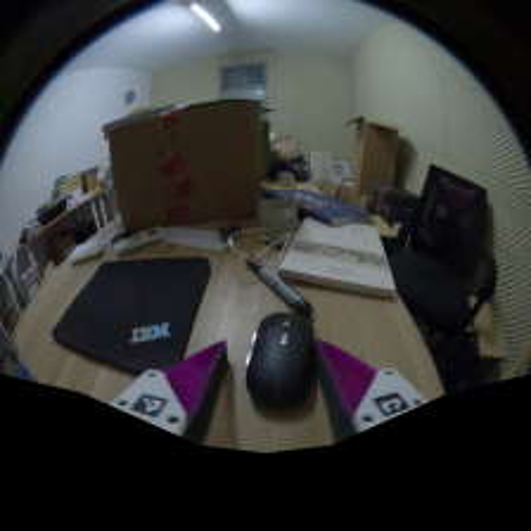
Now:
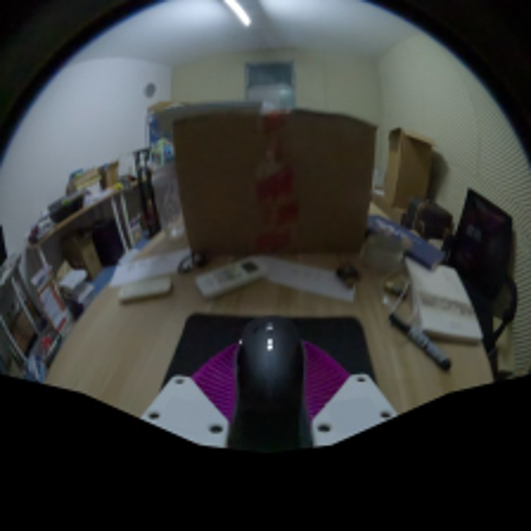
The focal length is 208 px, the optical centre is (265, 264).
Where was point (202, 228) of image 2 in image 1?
[129, 208]
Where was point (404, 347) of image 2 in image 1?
[252, 286]
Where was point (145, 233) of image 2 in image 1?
hidden
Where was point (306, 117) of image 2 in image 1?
[193, 110]
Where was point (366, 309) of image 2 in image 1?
[229, 255]
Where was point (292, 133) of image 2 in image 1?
[182, 125]
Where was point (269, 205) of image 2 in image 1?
[170, 183]
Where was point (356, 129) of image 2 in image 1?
[236, 108]
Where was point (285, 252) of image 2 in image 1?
[189, 222]
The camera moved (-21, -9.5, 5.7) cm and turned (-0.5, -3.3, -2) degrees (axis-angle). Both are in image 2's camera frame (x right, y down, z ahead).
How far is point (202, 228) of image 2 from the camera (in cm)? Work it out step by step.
Match in image 1: (129, 208)
Lens distortion: too large to triangulate
Depth by eye ~ 43.1 cm
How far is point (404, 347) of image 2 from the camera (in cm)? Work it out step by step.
Match in image 1: (252, 286)
Lens distortion: too large to triangulate
Depth by eye ~ 23.6 cm
